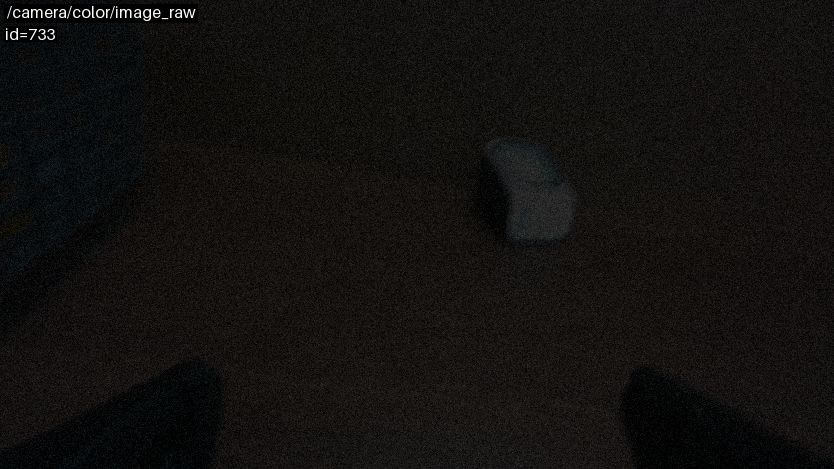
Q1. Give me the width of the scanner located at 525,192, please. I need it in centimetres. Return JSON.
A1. {"result_cm": 11.7}

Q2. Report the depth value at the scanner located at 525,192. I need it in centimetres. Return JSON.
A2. {"result_cm": 48.1}

